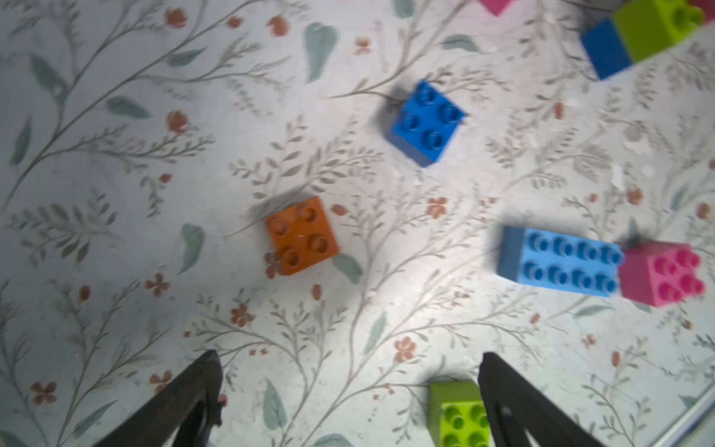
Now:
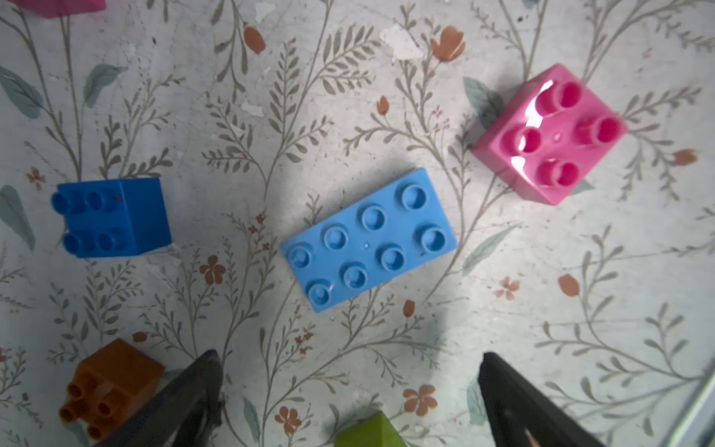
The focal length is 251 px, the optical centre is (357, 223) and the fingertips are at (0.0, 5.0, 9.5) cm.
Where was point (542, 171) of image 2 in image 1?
[663, 287]
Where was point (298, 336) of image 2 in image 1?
[458, 292]
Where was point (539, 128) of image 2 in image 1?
[677, 268]
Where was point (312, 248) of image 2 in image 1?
[545, 244]
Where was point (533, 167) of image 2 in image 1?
[660, 283]
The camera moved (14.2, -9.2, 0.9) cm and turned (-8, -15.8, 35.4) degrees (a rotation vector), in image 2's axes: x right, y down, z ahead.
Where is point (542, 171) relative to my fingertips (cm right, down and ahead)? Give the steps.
In image 1: (663, 287)
Lens distortion: small
Corrected for the turn = (663, 287) rotated by (8, 15.8, -35.4) degrees = (902, -58)
Parallax in x = 902 - 542 = 360 px
Pixels from centre = 902 - 357 = 545 px
Depth = (focal length * move right - pixels from centre * move ahead) / parallax = (251 * 14.2 - 545 * 0.9) / 360 = (3564.2 - 490.5) / 360 = 3073.7 / 360 = 8.5 cm
Right of the camera = (x - centre x) * depth / focal length = (542 - 357) * 8.5 / 251 = 6.3 cm
Down from the camera = (y - centre y) * depth / focal length = (171 - 223) * 8.5 / 251 = -1.8 cm
Offset = (right, down, depth) - fingertips = (6.3, -1.8, 8.5) - (0.0, 5.0, 9.5) = (6.3, -6.8, -1.0) cm
Would closing now pinch that exact spot? no
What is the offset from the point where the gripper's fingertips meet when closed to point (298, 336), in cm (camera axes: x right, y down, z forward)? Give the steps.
In image 1: (458, 292)
Lens distortion: small
Corrected for the turn = (458, 292) rotated by (8, 15.8, -35.4) degrees = (561, 161)
Parallax in x = 561 - 298 = 263 px
Pixels from centre = 561 - 357 = 204 px
Depth = (focal length * move right - pixels from centre * move ahead) / parallax = (251 * 14.2 - 204 * 0.9) / 263 = (3564.2 - 183.6) / 263 = 3380.6 / 263 = 12.9 cm
Right of the camera ~ -3.0 cm
Down from the camera ~ 5.5 cm
Offset = (right, down, depth) - fingertips = (-3.0, 5.5, 12.9) - (0.0, 5.0, 9.5) = (-3.0, 0.5, 3.4) cm
Would closing now pinch that exact spot? no
